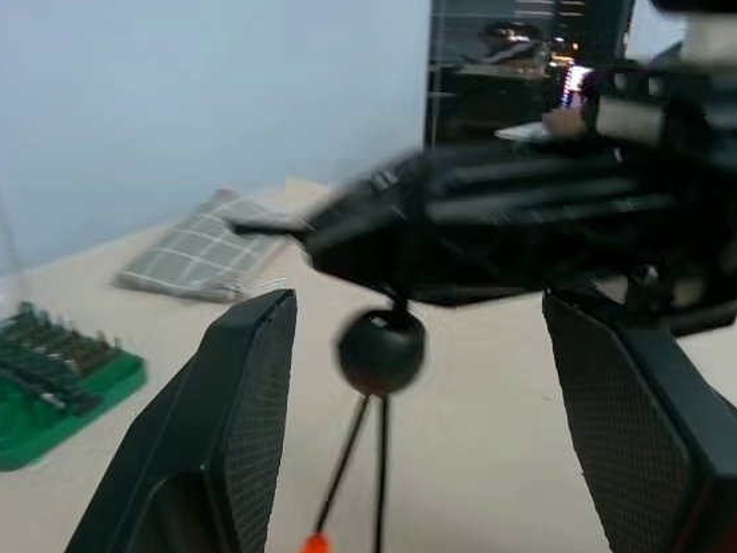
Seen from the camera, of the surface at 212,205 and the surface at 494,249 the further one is the surface at 212,205.
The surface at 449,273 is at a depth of 3.7 inches.
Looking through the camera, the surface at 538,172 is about 3.9 inches away.
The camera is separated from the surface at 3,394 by 13.5 inches.
